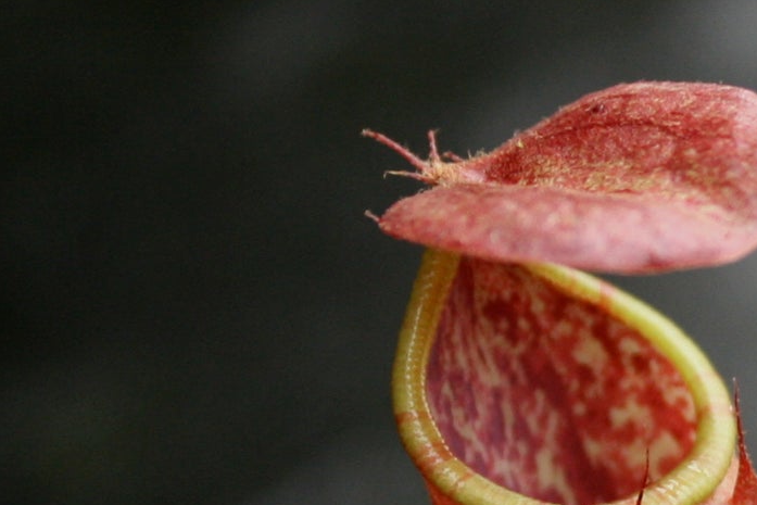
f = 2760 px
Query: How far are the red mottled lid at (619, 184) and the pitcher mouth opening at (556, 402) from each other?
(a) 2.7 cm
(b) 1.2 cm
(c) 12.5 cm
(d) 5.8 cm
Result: a
